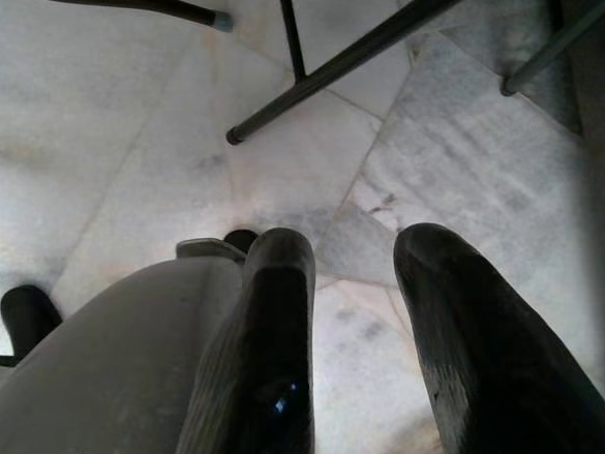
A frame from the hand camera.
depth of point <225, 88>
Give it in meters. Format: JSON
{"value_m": 0.617}
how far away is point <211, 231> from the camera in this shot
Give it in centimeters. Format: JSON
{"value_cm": 63.1}
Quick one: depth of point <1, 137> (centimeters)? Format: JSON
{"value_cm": 59.8}
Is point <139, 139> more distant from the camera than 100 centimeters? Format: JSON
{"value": false}
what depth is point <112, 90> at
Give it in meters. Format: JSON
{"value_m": 0.609}
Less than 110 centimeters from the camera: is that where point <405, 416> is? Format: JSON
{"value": true}
